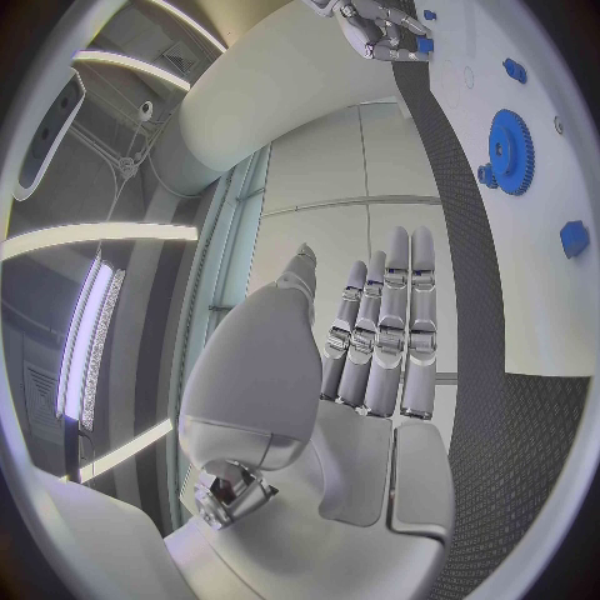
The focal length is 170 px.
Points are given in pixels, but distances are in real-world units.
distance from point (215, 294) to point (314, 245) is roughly 1.28m
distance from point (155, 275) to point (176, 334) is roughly 0.50m
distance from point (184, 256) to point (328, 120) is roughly 1.76m
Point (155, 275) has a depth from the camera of 1.24m.
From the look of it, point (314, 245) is 1.09m from the camera.
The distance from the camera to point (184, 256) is 1.47m.
